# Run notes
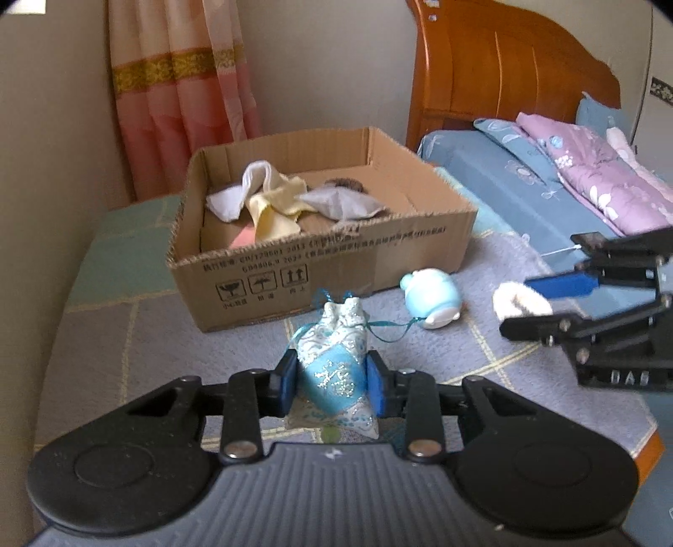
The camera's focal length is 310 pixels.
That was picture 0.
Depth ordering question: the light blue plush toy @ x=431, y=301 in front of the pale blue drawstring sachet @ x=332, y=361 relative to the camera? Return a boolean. false
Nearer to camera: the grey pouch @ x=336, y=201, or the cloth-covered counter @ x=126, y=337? the cloth-covered counter
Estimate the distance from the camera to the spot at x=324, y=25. 80.9 cm
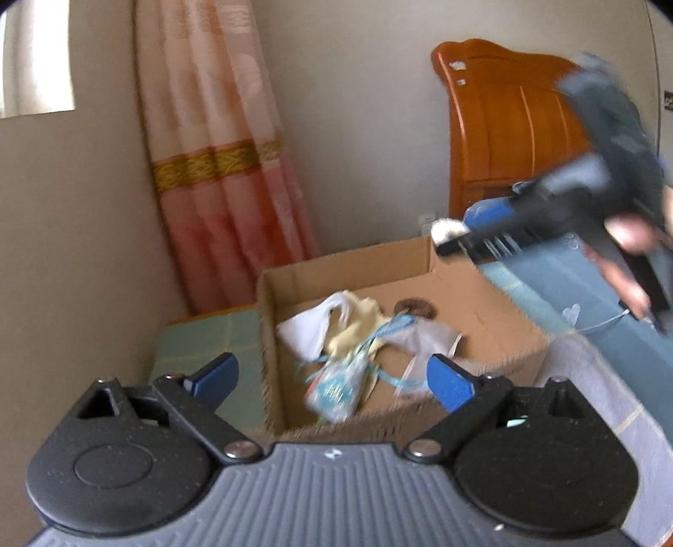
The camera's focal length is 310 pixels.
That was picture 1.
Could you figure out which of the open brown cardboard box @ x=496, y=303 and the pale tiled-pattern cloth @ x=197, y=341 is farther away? the pale tiled-pattern cloth
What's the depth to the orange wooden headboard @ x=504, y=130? 94.7 cm
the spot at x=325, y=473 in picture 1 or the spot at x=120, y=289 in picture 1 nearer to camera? the spot at x=325, y=473 in picture 1
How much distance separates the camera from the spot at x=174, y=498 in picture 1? 4.1 cm
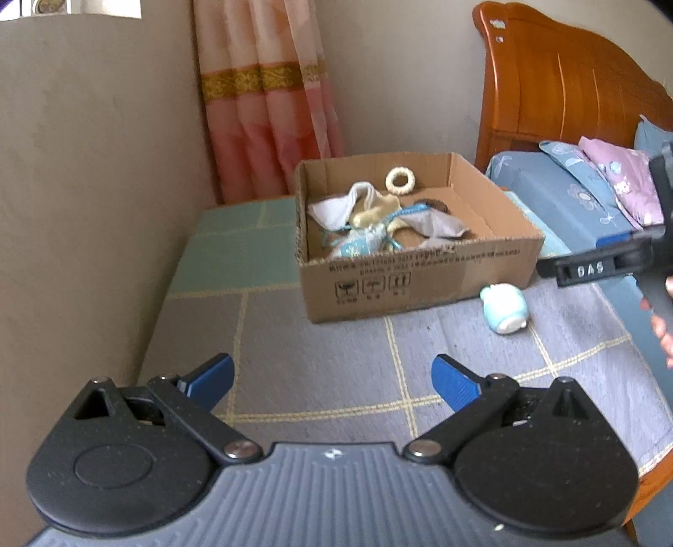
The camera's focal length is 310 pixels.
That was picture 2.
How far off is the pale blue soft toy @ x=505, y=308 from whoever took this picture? 26.1 cm
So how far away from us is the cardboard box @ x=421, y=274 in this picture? 28.0 cm
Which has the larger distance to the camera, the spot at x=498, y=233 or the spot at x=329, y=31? the spot at x=329, y=31
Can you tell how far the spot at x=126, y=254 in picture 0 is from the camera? 32.3 cm
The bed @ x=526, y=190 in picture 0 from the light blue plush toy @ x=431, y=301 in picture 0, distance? 73.3 cm
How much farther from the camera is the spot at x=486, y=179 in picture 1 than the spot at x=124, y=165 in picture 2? 70.4 cm
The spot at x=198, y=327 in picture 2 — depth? 31.4 cm
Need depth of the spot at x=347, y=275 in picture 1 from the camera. 43.8 cm
